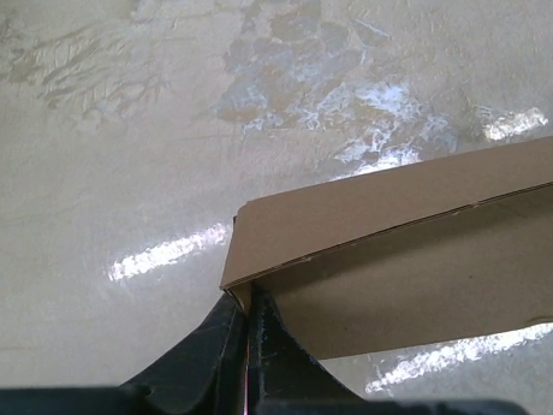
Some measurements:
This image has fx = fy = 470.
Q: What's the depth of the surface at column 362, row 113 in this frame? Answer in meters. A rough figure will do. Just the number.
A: 0.24
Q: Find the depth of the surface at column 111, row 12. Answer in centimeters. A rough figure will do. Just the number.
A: 27
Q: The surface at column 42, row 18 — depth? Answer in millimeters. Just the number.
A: 276
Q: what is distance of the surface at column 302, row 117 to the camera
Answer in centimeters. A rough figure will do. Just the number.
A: 25
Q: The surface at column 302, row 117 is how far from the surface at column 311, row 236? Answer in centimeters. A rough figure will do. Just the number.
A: 13
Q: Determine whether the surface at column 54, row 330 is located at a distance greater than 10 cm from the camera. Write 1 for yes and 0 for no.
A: 1
